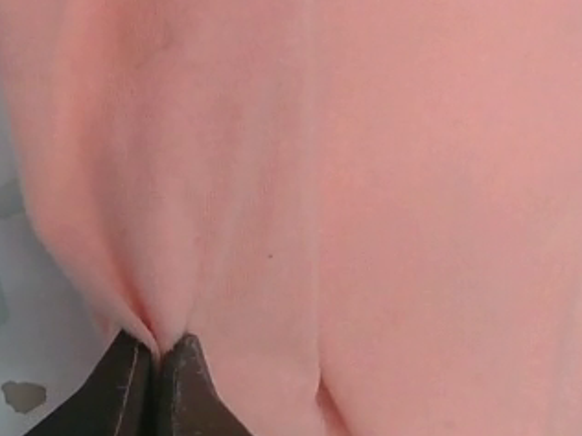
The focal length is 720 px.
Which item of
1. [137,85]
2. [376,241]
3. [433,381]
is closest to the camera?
[137,85]

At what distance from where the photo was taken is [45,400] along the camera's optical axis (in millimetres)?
169

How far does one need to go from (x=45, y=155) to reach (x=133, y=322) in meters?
0.040

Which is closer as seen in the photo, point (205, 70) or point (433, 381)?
point (205, 70)

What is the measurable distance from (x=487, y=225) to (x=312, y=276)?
0.062 metres

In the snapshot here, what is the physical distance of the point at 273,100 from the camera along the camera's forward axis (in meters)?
0.169

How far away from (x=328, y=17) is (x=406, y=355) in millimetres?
100

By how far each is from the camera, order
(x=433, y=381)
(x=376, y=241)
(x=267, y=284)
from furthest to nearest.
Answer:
(x=433, y=381)
(x=376, y=241)
(x=267, y=284)

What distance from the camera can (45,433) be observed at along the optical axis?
8.7 cm

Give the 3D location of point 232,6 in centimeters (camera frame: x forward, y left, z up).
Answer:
(16.0, 1.3, 4.7)

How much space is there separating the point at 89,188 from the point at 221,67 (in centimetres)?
4.0

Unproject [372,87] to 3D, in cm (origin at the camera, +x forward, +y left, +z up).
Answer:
(18.9, -2.1, 3.4)

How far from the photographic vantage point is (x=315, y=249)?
7.38 inches

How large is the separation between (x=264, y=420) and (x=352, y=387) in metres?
0.031

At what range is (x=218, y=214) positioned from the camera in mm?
163

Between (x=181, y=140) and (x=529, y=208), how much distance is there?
11.8 cm

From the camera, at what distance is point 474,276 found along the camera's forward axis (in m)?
0.222

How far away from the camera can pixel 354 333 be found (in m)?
0.204

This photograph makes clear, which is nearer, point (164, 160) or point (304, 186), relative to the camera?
point (164, 160)

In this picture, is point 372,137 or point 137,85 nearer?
point 137,85

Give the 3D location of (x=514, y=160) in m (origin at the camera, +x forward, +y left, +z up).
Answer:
(0.218, -0.064, 0.017)

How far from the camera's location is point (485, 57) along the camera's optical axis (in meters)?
0.204

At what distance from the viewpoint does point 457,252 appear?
216 millimetres
